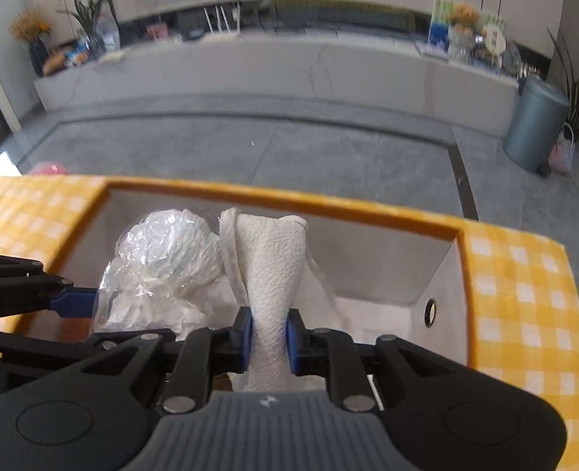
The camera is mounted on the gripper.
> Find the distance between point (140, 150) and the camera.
~4.0 ft
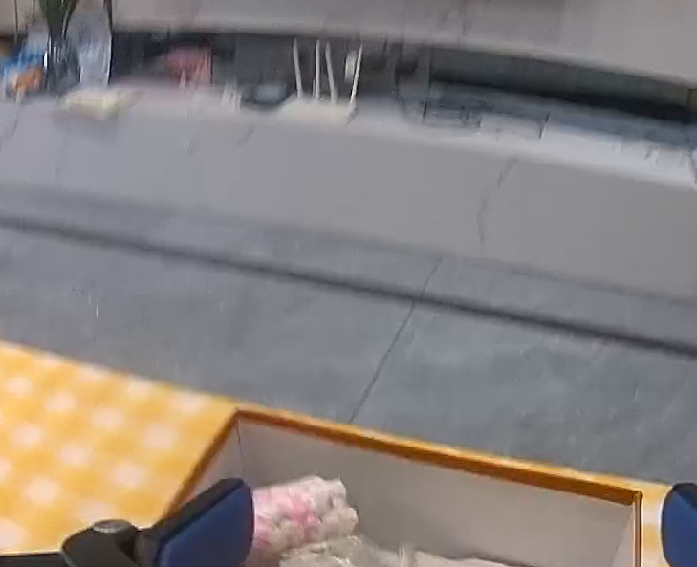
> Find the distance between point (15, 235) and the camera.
~6.5 ft
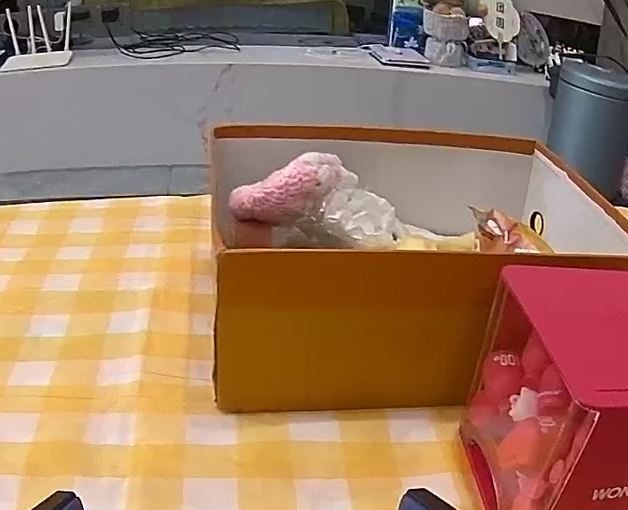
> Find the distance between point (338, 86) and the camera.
~5.8 ft
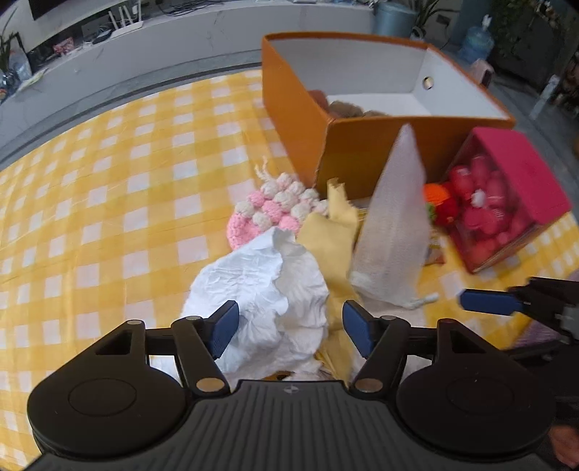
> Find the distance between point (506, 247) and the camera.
~0.7 ft
